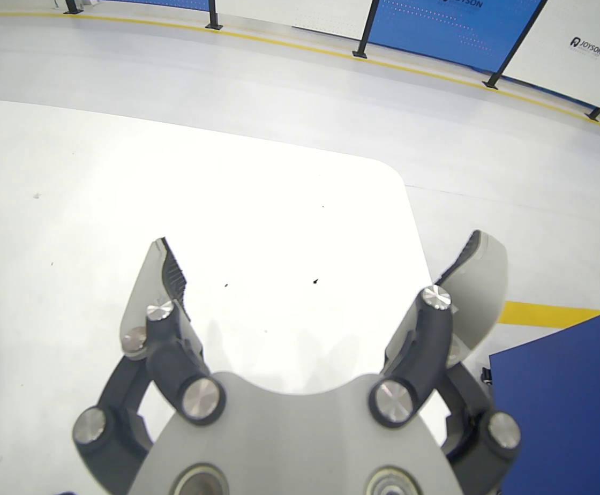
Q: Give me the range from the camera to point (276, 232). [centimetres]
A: Maybe 31.4 cm.
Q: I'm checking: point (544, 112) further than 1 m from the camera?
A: Yes
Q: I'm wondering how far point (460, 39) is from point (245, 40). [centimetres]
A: They're about 196.3 cm apart.
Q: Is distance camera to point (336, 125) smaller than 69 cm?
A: No
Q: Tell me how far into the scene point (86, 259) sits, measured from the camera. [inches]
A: That's 10.3 in.
